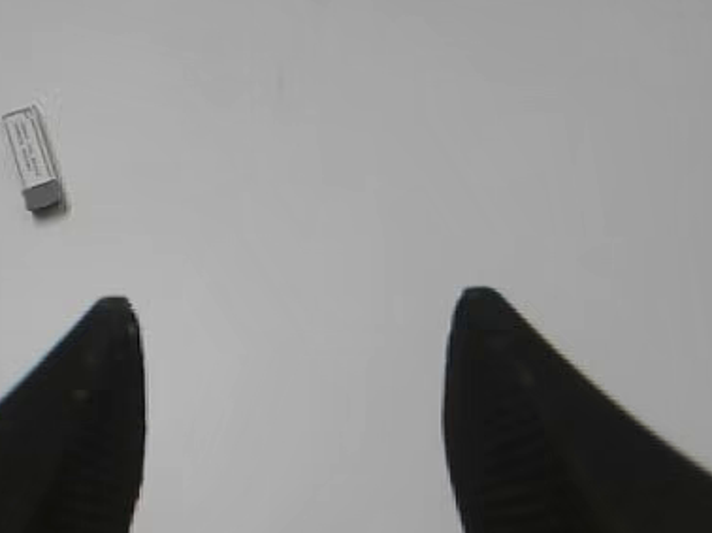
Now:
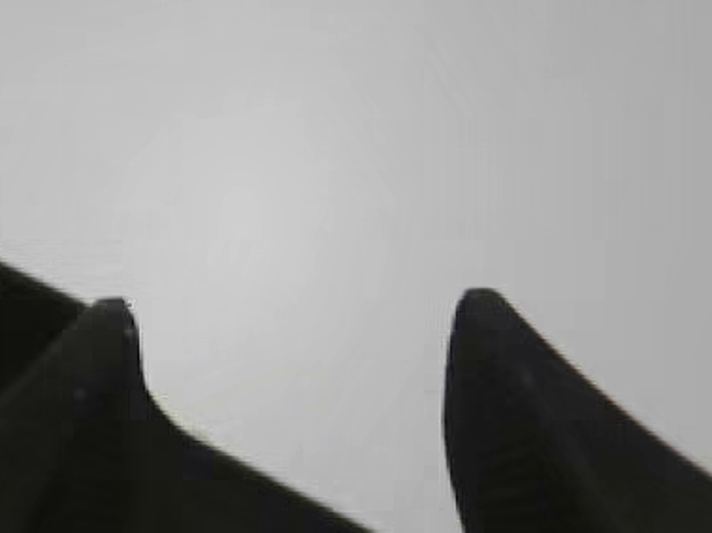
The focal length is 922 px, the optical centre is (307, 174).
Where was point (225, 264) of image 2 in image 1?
hidden
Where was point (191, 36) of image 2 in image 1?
out of view
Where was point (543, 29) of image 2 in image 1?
[276, 110]
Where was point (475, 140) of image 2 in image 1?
[243, 223]
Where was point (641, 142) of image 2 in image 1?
[386, 181]
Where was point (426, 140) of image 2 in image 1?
[199, 236]
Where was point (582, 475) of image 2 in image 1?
on the gripper
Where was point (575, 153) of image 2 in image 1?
[333, 208]
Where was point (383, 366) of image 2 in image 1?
[210, 457]
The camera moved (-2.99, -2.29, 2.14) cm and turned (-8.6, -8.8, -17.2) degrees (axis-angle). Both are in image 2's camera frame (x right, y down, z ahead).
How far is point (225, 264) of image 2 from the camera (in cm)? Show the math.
In image 1: hidden, so can't triangulate
Depth by eye ≈ 33.3 cm
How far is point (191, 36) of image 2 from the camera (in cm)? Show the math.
In image 1: out of view, so can't triangulate
Depth by eye ≈ 37.6 cm
